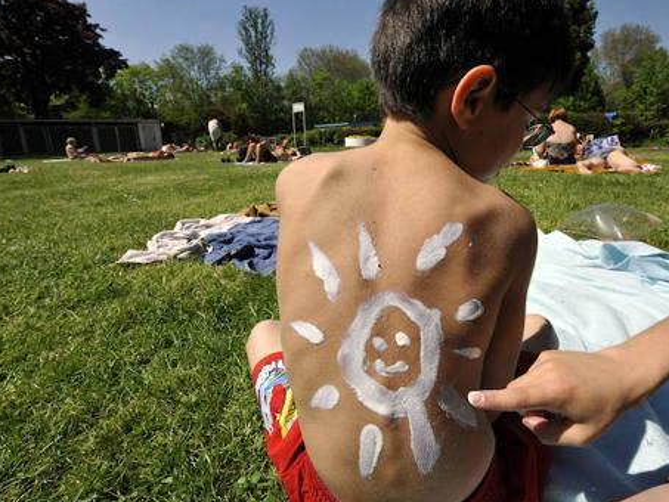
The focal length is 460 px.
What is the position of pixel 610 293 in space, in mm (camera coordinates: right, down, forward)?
(1662, 253, 2630)

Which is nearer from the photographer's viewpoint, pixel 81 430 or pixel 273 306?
pixel 81 430

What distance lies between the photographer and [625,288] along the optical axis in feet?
8.78

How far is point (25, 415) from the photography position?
2056 mm

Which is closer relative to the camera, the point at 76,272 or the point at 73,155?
the point at 76,272

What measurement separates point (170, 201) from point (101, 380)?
574 cm

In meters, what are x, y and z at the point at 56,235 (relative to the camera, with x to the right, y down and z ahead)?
(-3.09, -0.18, 5.44)

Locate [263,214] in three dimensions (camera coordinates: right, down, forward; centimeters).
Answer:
(-81, -43, 546)

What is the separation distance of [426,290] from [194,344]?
6.08 ft

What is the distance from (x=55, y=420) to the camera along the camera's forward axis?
2001 millimetres

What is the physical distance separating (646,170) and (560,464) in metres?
9.67

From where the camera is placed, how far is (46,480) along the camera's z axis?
1707 mm

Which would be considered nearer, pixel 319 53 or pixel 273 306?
pixel 273 306

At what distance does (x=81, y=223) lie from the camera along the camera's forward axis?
6051 millimetres

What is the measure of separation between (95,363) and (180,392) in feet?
1.89

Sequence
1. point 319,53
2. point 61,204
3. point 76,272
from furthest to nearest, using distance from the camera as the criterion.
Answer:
point 319,53
point 61,204
point 76,272

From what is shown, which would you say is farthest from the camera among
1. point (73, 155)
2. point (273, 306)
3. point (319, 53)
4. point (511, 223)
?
point (319, 53)

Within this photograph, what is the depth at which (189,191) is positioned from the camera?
8833 millimetres

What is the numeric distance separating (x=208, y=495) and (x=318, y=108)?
182ft

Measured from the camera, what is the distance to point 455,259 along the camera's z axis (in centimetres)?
98

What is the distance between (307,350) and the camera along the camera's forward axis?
3.58 ft

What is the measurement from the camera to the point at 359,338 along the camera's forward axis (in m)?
1.04

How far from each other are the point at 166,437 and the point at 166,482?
0.78ft
